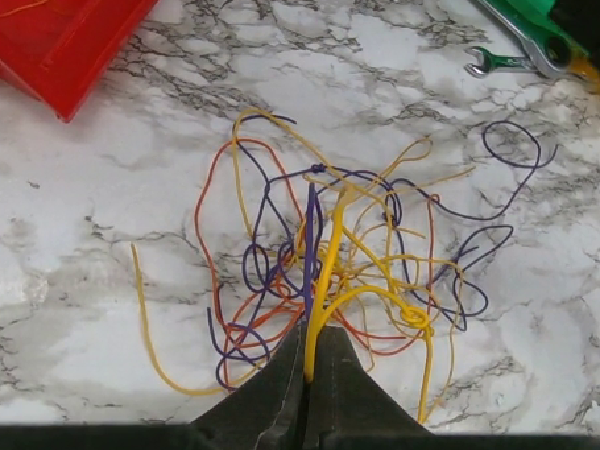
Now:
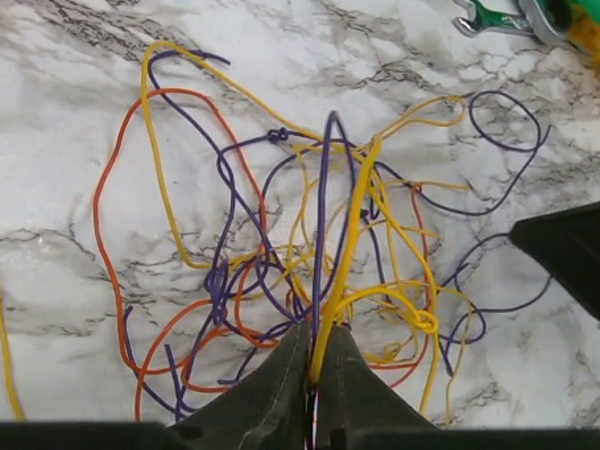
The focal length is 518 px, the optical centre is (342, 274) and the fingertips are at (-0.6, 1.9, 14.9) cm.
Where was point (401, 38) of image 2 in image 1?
[421, 84]
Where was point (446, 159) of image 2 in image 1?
[461, 175]
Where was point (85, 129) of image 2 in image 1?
[191, 165]
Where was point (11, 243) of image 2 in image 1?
[147, 241]
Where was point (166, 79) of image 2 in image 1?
[244, 129]
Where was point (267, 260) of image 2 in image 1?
[312, 257]
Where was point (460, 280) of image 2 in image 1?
[476, 271]
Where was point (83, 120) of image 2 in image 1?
[191, 159]
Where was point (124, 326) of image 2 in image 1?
[218, 298]
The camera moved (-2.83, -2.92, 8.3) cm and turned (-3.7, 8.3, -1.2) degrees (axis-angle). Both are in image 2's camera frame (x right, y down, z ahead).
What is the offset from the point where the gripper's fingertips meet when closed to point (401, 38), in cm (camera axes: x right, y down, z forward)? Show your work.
In image 1: (421, 84)
Lens distortion: small
Without the rotation = (421, 84) rotated by (3.7, -8.3, 1.2) degrees = (351, 49)
Shift in x = 351 - 401 = -50 px
Pixels from centre = 351 - 342 = 9 px
Depth = (focal length * move right - pixels from centre * move ahead) / shift = (518 * (-2.83) - 9 * 8.3) / (-50) = (-1465.94 - 74.7) / (-50) = -1540.64 / (-50) = 30.8 cm
Right of the camera = (x - centre x) * depth / focal length = (401 - 342) * 30.8 / 518 = 3.5 cm
Down from the camera = (y - centre y) * depth / focal length = (38 - 274) * 30.8 / 518 = -14.0 cm
From the fingertips = (right, down, depth) - fingertips = (3.5, -14.0, 30.8) - (-0.6, 1.9, 14.9) = (4.1, -15.9, 15.9) cm
Between the fingers? no
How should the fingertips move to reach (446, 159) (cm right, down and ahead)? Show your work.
In image 1: (461, 175)
Lens distortion: small
Without the rotation = (461, 175) rotated by (3.7, -8.3, 1.2) degrees = (387, 144)
Shift in x = 387 - 446 = -59 px
Pixels from centre = 387 - 342 = 45 px
Depth = (focal length * move right - pixels from centre * move ahead) / shift = (518 * (-2.83) - 45 * 8.3) / (-59) = (-1465.94 - 373.5) / (-59) = -1839.44 / (-59) = 31.2 cm
Right of the camera = (x - centre x) * depth / focal length = (446 - 342) * 31.2 / 518 = 6.3 cm
Down from the camera = (y - centre y) * depth / focal length = (159 - 274) * 31.2 / 518 = -6.9 cm
From the fingertips = (right, down, depth) - fingertips = (6.3, -6.9, 31.2) - (-0.6, 1.9, 14.9) = (6.9, -8.8, 16.3) cm
Between the fingers? no
